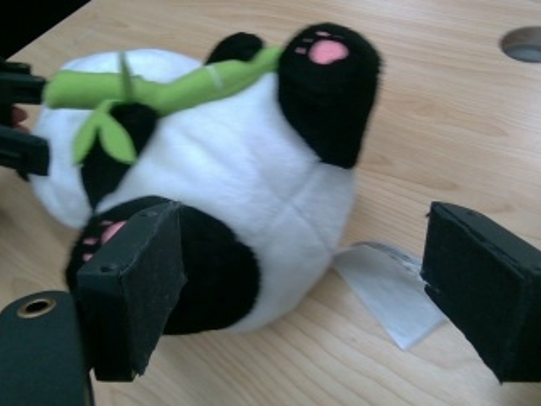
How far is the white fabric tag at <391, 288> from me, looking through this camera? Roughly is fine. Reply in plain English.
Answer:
Somewhere near 21 centimeters.
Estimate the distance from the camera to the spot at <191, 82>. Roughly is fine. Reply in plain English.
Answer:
The depth is 17 centimeters.
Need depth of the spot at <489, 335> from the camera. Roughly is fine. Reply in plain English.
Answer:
Depth: 7 centimeters.
